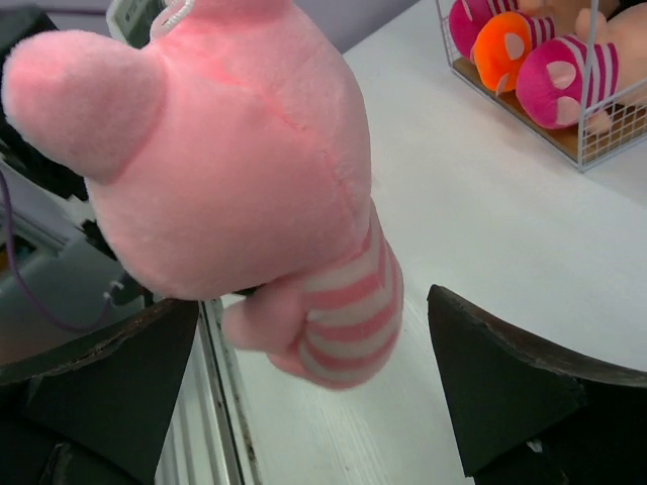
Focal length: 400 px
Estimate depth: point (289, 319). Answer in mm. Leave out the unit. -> 167
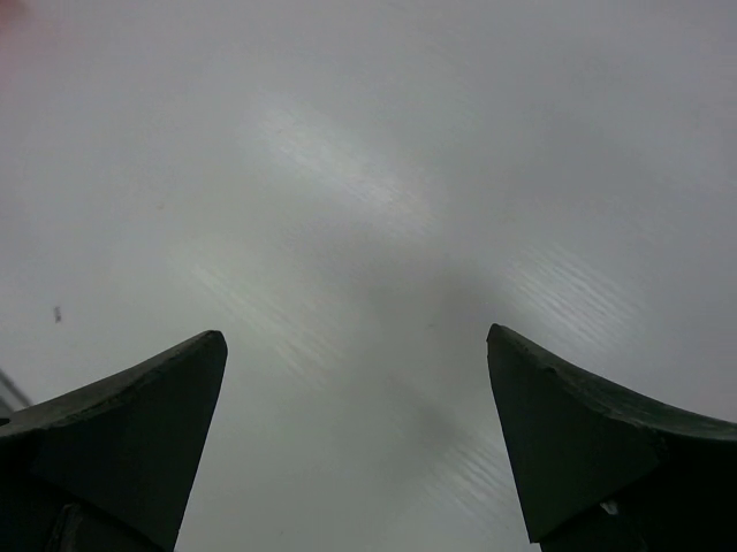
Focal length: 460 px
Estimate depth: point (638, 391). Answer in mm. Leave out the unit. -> 252
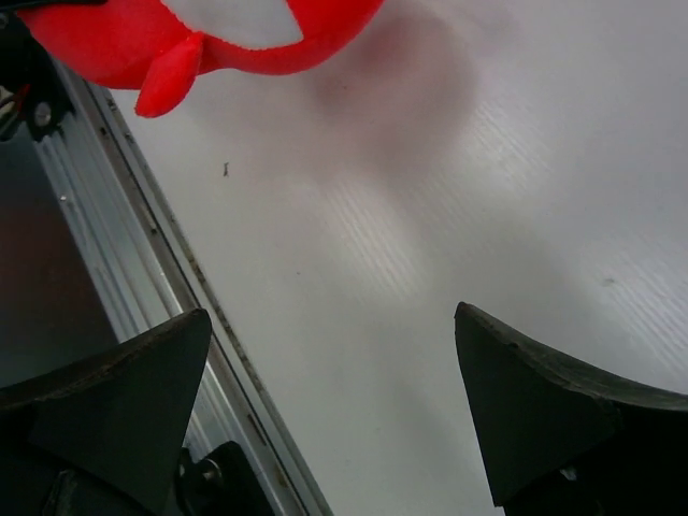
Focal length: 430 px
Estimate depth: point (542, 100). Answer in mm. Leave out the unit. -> 246
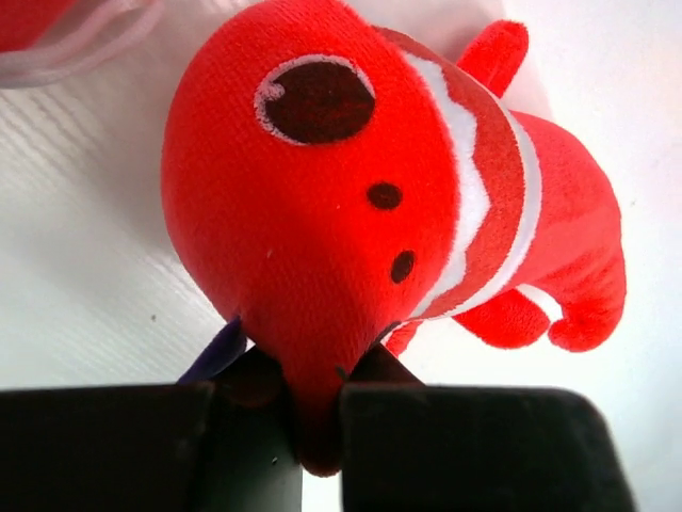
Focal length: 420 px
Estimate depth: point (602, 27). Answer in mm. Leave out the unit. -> 181
